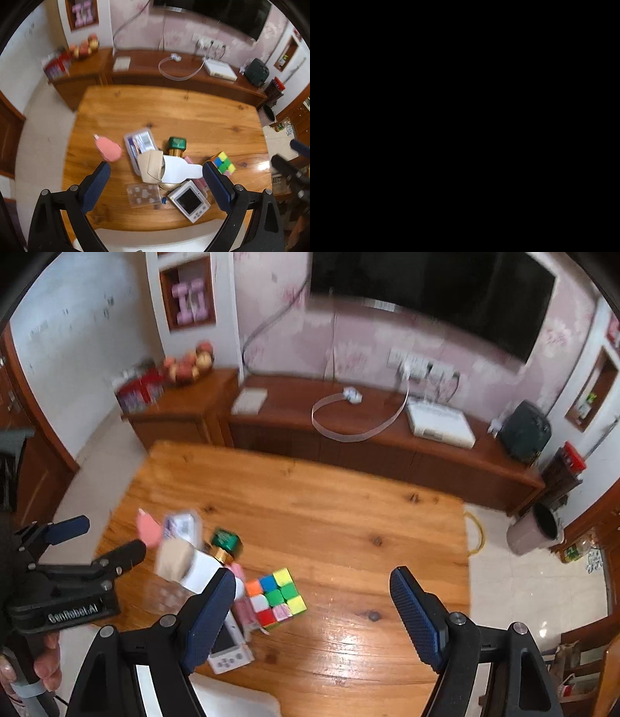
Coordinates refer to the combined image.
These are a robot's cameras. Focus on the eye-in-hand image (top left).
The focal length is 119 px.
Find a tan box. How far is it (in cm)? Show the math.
Position in the image: (151, 168)
Endpoints: (138, 166), (162, 166)
Span in the image = 162 - 138 = 24 px
Real span ≈ 3.9 cm
Distance = focal length · real span / span in the image = 119 · 3.9 / 24 = 19.3 cm
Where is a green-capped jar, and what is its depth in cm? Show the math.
Position in the image: (176, 146)
Endpoints: (166, 145), (186, 148)
Span in the image = √((186 - 166)² + (148 - 145)²) = 20 px
Real span ≈ 4.0 cm
Distance = focal length · real span / span in the image = 119 · 4.0 / 20 = 23.8 cm
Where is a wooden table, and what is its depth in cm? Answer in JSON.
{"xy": [174, 116], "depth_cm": 29.9}
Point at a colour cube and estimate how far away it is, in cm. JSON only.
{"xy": [224, 162], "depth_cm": 20.9}
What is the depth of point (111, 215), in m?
0.184
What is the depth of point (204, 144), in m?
0.272
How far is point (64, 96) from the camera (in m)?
0.749
